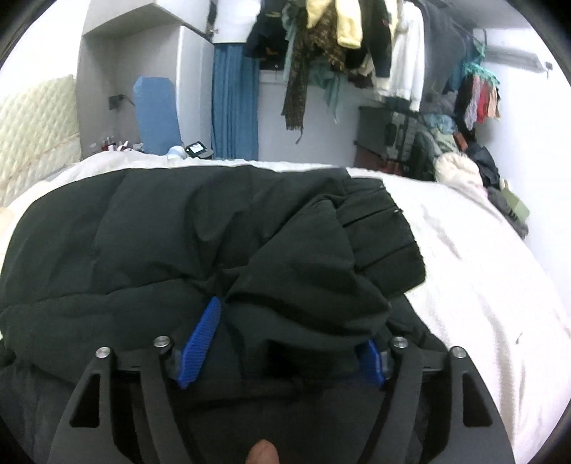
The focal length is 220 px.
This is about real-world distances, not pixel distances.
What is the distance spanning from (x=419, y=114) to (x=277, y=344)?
2.16 meters

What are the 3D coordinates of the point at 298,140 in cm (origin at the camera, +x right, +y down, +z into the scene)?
(16.6, -93.1, 193.0)

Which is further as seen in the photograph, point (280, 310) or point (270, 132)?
point (270, 132)

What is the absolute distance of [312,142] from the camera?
2.00 m

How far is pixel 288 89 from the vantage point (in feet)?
3.44

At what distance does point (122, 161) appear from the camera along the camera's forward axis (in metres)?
0.60

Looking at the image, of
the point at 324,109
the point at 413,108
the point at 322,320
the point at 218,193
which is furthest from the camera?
the point at 324,109

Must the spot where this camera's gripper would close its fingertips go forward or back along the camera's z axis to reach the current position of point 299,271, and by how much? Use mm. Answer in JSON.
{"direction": "back", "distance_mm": 35}

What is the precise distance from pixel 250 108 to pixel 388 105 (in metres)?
1.16

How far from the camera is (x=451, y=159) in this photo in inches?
49.96

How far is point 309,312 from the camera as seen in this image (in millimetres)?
89

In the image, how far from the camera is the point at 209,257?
0.13 metres

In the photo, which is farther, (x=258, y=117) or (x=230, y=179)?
(x=258, y=117)

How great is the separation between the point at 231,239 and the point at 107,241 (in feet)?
0.31

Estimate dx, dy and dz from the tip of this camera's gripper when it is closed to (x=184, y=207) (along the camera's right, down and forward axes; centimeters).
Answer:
(-6.2, -5.5, 0.1)

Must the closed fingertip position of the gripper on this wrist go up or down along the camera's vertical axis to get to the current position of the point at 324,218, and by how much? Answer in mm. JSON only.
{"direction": "up", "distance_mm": 45}

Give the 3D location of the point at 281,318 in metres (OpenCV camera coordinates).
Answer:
(0.000, 0.035, 0.094)

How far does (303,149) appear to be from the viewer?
2.04 meters

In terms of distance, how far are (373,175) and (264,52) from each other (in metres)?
1.33

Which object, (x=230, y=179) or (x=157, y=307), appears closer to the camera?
(x=157, y=307)

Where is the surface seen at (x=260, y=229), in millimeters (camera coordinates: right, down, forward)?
(-12, -6, 126)

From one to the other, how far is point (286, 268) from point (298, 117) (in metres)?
1.24

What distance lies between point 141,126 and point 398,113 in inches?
64.52

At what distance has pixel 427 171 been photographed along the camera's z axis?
146.3cm

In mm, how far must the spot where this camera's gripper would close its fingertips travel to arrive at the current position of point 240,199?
65

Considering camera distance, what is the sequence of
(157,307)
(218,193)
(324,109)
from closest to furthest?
(157,307), (218,193), (324,109)

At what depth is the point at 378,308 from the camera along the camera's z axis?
8.4 cm
